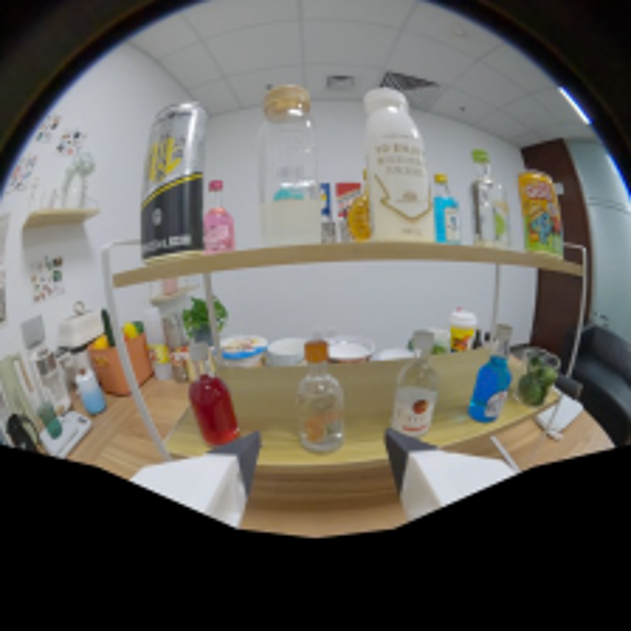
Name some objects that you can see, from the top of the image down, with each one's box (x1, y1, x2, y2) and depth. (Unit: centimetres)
clear glass bottle: [259, 85, 321, 245], 14.2 cm
black and silver can: [141, 101, 208, 262], 13.2 cm
clear glass bottle: [470, 149, 510, 248], 14.7 cm
clear glass bottle: [346, 169, 372, 242], 25.6 cm
blue liquid bottle: [434, 175, 462, 245], 24.2 cm
pink bottle: [203, 180, 234, 254], 25.3 cm
green potted plant: [183, 296, 228, 346], 129.8 cm
blue liquid bottle: [468, 324, 513, 423], 18.3 cm
yellow cup: [451, 327, 476, 352], 62.0 cm
clear glass bottle: [392, 330, 439, 437], 18.4 cm
white bowl: [327, 335, 375, 363], 63.2 cm
clear glass bottle: [296, 338, 344, 454], 17.7 cm
white bowl: [265, 338, 307, 366], 63.3 cm
red liquid bottle: [189, 344, 239, 445], 18.6 cm

